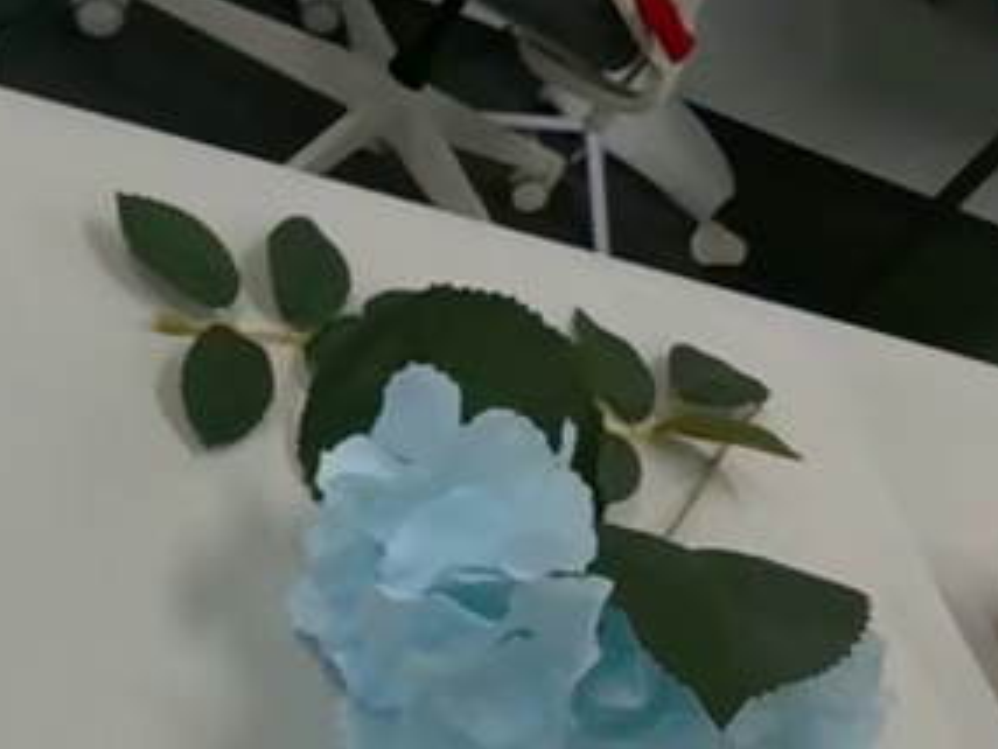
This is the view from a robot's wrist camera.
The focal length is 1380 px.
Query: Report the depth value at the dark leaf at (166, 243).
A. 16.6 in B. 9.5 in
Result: A.
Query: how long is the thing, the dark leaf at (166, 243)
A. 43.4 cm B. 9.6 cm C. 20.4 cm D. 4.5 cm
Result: D.
